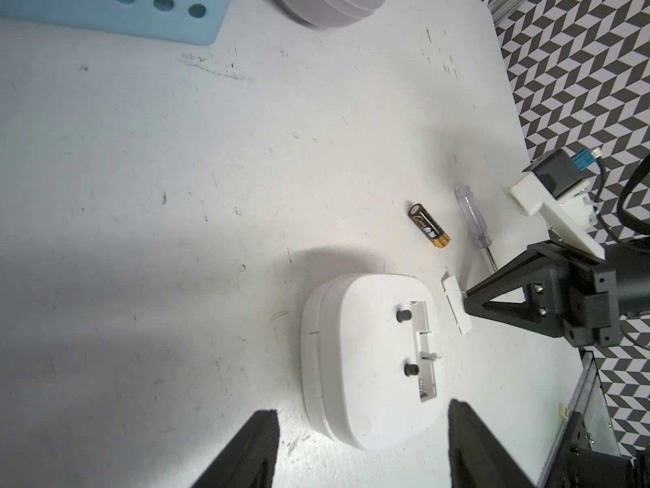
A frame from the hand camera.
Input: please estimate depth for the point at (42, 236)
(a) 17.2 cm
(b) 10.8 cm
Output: b
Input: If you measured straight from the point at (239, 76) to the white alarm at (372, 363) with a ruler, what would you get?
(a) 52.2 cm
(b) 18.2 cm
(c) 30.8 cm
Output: b
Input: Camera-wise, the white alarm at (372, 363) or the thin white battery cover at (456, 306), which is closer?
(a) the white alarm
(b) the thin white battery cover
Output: a
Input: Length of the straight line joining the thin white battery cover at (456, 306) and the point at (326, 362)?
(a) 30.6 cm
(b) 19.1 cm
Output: b
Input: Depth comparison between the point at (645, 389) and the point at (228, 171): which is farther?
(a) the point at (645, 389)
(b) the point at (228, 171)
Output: a
